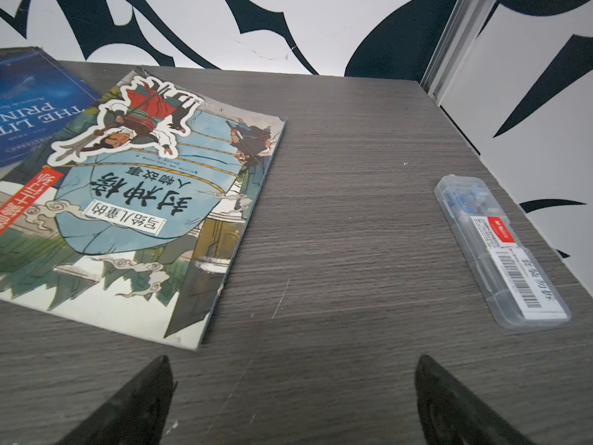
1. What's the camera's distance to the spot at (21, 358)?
Somewhere near 133 millimeters.
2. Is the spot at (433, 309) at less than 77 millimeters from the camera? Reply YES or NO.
NO.
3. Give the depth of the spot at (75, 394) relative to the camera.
Close to 126 millimeters.
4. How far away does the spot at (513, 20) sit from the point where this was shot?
314 millimeters.
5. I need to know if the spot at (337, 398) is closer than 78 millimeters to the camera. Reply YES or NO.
NO.
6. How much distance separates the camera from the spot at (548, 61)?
Estimated at 277 millimeters.
